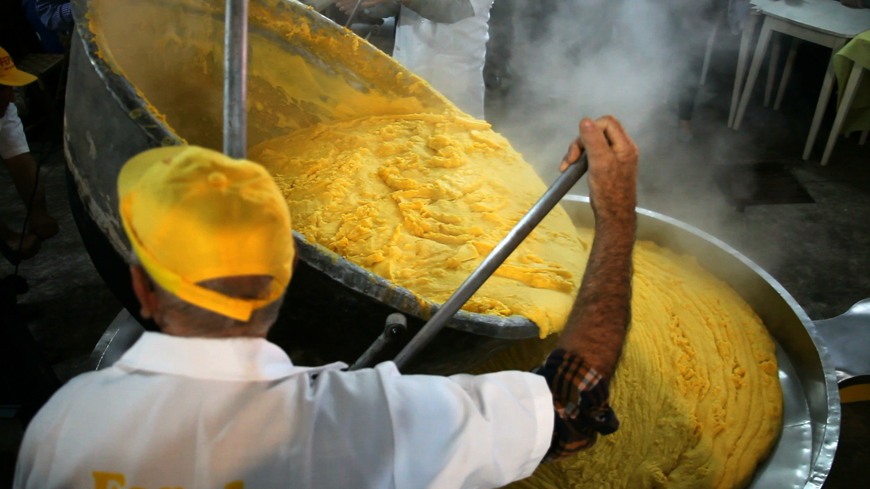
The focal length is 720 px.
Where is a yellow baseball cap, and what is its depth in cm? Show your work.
Position in the image: (206, 224)
Edge pixels: (124, 164), (286, 284)
Size in pixels = √((286 - 124)² + (284 - 164)²) = 202 px
True size ≈ 21.4 cm
Distance = focal length · true size / size in pixels = 720 · 21.4 / 202 = 76.3 cm
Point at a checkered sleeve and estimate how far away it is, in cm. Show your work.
Position in the image: (576, 404)
Edge pixels: (566, 352), (582, 449)
Size in pixels = √((582 - 566)² + (449 - 352)²) = 98 px
True size ≈ 13.0 cm
Distance = focal length · true size / size in pixels = 720 · 13.0 / 98 = 95.5 cm
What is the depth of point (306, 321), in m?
1.177
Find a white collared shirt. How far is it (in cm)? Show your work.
Position in the image: (282, 424)
Edge pixels: (31, 424), (553, 424)
Size in pixels = 553 - 31 = 522 px
True size ≈ 59.2 cm
Distance = focal length · true size / size in pixels = 720 · 59.2 / 522 = 81.7 cm
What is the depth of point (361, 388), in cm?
86.5
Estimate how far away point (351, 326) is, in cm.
118.4
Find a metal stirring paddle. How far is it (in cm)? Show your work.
Position in the image: (484, 268)
Edge pixels: (350, 369), (588, 162)
Size in pixels = √((588 - 350)² + (369 - 162)²) = 315 px
True size ≈ 46.6 cm
Distance = focal length · true size / size in pixels = 720 · 46.6 / 315 = 106.5 cm
